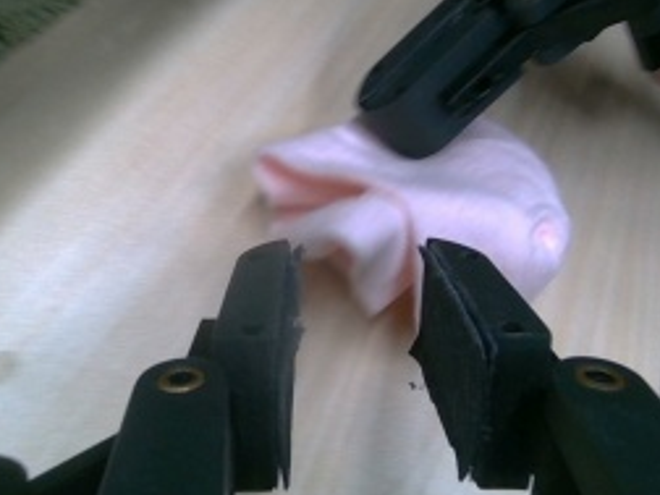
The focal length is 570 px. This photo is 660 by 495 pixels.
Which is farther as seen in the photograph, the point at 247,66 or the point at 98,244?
the point at 247,66

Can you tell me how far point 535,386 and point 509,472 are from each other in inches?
0.54

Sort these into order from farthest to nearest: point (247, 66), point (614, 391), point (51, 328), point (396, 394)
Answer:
point (247, 66) → point (396, 394) → point (51, 328) → point (614, 391)

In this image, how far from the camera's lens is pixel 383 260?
0.12 m

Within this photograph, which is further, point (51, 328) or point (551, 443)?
point (51, 328)

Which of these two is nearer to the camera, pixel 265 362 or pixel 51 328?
pixel 265 362

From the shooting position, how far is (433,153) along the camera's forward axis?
0.15m

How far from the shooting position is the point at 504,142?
155 millimetres

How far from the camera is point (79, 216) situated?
0.12 m

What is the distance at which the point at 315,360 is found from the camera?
13.2 cm

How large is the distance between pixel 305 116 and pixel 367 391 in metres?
0.08

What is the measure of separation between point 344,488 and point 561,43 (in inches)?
4.49

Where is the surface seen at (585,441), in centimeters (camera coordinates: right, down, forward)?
(2.7, 2.1, 6.2)

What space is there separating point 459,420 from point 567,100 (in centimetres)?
17.4

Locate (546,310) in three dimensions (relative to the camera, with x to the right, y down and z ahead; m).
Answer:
(0.062, 0.018, 0.167)

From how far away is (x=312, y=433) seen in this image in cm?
12.4

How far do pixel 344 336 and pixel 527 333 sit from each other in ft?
0.23

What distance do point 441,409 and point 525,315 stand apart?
2.4 centimetres

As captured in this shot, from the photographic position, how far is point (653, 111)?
0.791ft

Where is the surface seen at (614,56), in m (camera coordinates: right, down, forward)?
(0.122, -0.082, 0.250)

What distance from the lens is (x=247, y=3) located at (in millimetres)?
175

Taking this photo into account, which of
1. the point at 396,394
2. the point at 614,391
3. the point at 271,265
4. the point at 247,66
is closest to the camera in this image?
the point at 614,391

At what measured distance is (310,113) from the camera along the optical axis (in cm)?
16.6
